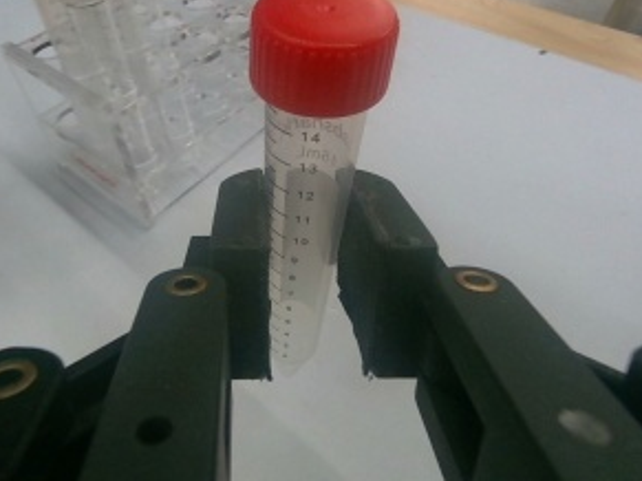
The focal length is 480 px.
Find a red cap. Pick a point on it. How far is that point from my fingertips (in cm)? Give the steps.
Where the fingertips would meet: pixel (306, 244), depth ≈ 11.2 cm
Red cap: pixel (325, 23), depth ≈ 5.6 cm
Forward = object depth − fingertip depth = 5.6 − 11.2 = -5.6 cm
Right of the fingertips ≈ -0.2 cm
Down from the fingertips ≈ -2.9 cm
Total distance = √(forward² + right² + down²) = √((-5.6)² + (-0.2)² + (-2.9)²) = 6.3 cm
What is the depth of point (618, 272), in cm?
21.3
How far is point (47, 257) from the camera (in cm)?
23.0
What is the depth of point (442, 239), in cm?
22.9
